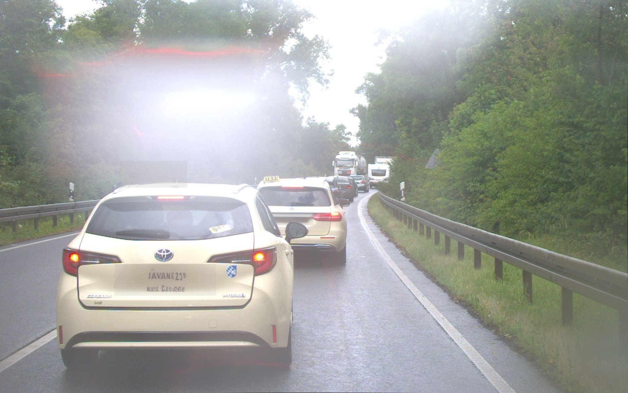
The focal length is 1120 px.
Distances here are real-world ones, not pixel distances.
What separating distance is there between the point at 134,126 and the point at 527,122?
31.3 meters

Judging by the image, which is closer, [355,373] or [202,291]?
[202,291]

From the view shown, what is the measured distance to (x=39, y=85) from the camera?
46645mm

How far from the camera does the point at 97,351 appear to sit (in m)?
7.75

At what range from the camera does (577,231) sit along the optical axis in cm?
2369

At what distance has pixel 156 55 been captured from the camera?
58.6m

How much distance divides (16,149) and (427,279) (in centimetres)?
2172

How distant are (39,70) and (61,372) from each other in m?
39.6

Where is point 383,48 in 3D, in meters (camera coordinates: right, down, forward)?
(3.91, -7.77, 61.19)

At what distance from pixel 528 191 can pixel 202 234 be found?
19.0 m

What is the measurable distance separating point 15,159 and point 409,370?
2534 centimetres

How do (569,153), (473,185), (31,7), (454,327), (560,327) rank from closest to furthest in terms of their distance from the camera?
(560,327) → (454,327) → (569,153) → (473,185) → (31,7)

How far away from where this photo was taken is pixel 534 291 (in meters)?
12.4

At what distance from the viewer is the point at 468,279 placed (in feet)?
50.5

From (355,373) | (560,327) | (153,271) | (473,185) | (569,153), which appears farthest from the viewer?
(473,185)

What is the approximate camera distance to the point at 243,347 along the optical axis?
7.77m

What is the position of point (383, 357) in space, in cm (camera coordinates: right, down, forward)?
(60, 138, 942)

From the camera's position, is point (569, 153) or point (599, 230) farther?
point (569, 153)

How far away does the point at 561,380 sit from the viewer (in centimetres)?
821

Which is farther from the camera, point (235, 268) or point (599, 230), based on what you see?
point (599, 230)

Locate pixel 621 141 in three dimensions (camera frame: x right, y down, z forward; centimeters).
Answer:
(645, -105, 2331)

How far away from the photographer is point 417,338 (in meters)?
10.6

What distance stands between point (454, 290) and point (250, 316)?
7676mm
